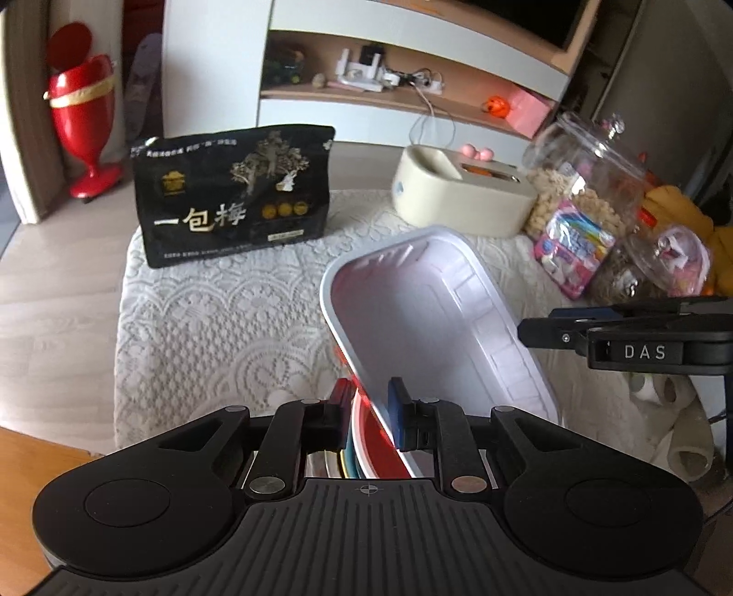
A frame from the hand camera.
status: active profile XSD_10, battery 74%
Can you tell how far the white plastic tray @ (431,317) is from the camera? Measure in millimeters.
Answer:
212
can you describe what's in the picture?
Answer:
a black gripper is at a pale plastic tray tilted up on a lacy white tablecloth, with a black pouch, a cream box and clear jars around it.
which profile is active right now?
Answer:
the active profile is XSD_10.
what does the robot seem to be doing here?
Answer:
handling a plastic tray
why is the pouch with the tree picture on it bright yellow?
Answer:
it's not yellow, the pouch with the tree picture is black.
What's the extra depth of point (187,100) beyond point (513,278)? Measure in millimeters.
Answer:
628
